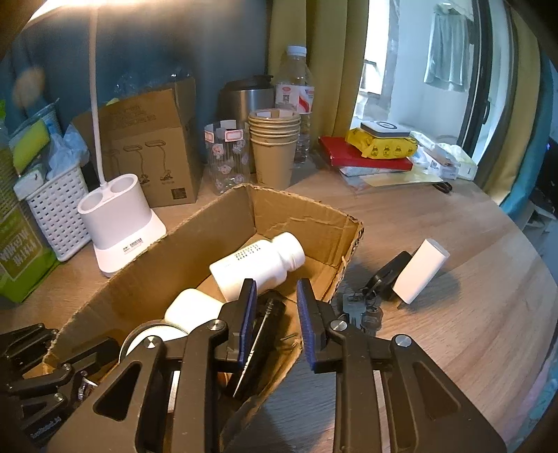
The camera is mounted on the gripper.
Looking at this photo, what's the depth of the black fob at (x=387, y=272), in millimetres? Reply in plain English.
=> Maybe 172 millimetres.
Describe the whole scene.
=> An open cardboard box holding a white bottle and other white and black items sits on a wooden table, with black gripper parts in front of it. Behind it are stacked paper cups, a clear bottle with a white cap, a smaller cardboard box and a white basket. Curtains and a window or glass panel are in the background, and a few small black and white objects lie on the table to the right.
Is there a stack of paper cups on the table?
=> Yes, a stack of brown paper cups stands behind the open box.
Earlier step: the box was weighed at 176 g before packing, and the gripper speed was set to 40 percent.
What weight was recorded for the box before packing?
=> The box was recorded at 176 g.
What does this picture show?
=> It shows a black gripper over an open cardboard box of mostly white and black items on a wooden table, with cups, a bottle and other clutter behind it.
